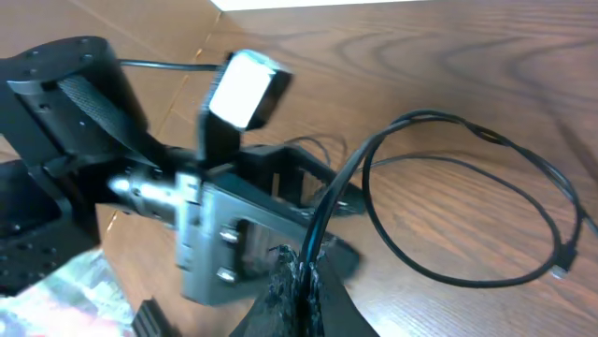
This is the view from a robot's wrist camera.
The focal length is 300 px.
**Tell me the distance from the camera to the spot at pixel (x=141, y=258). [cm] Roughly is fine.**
75 centimetres.

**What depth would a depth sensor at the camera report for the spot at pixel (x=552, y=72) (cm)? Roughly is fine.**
35 centimetres.

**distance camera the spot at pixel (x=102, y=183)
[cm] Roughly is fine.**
21 centimetres.

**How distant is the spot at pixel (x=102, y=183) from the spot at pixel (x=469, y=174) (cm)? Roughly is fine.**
38 centimetres.

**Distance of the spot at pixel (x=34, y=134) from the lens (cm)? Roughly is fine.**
17 centimetres.

